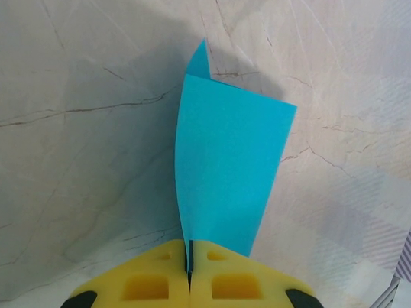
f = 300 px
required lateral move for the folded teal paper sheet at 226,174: right
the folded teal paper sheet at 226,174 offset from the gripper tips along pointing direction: 4 centimeters
